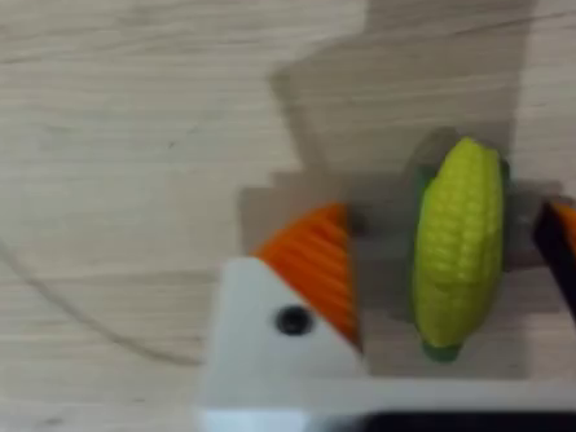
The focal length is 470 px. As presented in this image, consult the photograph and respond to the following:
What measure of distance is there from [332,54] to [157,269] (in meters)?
0.117

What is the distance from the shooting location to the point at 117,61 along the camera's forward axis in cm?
17.8

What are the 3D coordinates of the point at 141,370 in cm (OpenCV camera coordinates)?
(-6.8, 7.3, 22.9)

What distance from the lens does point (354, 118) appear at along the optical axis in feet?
0.572

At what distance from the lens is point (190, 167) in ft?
0.629

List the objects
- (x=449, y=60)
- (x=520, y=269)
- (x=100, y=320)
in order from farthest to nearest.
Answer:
(x=100, y=320), (x=520, y=269), (x=449, y=60)

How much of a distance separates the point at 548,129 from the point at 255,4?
0.117 meters

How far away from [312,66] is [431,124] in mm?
49

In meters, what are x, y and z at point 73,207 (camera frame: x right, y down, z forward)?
(-0.087, -0.003, 0.201)

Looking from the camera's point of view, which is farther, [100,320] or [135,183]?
[100,320]

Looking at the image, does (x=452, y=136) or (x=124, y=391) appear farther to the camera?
(x=124, y=391)

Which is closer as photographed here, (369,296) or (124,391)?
(369,296)

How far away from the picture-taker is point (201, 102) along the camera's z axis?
0.182 metres

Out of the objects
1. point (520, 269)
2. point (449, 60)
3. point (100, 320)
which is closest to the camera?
point (449, 60)

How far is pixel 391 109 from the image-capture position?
0.172m

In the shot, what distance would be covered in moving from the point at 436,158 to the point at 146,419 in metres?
0.189

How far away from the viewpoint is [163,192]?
19.6 centimetres

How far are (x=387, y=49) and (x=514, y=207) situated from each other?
0.265 feet

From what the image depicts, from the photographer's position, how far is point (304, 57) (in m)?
0.171

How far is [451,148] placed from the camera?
0.572ft

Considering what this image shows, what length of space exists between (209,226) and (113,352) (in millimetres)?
79

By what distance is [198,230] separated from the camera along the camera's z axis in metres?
0.202

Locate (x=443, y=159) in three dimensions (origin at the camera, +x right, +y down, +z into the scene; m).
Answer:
(0.060, -0.022, 0.176)
